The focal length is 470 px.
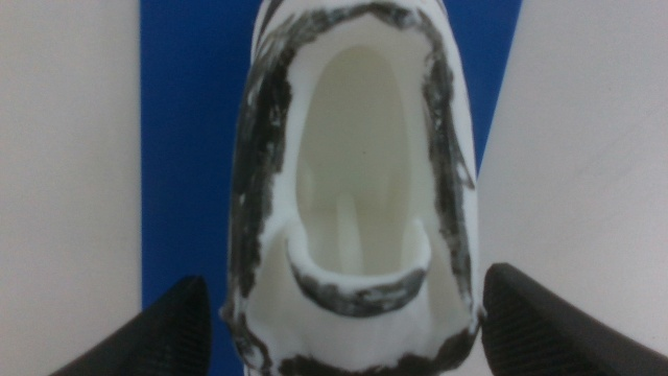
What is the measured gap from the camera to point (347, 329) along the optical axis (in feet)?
0.27

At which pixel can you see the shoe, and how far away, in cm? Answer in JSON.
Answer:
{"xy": [353, 188], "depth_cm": 9.9}

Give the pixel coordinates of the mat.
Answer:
[193, 124]

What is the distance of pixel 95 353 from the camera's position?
0.270 ft

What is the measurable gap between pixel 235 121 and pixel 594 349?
4.00 inches

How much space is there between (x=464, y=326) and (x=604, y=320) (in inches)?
3.46

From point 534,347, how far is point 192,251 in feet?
0.33

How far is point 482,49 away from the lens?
0.416ft

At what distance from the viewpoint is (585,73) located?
0.421ft

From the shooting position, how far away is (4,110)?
0.440 feet

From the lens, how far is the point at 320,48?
0.09m

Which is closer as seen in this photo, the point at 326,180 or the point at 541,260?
the point at 326,180

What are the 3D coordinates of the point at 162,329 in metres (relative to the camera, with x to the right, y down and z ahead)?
(-0.034, 0.026, 0.090)

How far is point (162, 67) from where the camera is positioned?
0.13 m

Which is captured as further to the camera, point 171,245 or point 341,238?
point 171,245

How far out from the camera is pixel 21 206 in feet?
0.47

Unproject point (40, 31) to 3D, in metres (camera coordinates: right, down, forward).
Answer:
(-0.080, -0.043, 0.127)

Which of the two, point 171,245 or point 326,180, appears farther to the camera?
point 171,245

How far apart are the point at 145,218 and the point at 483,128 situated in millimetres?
104
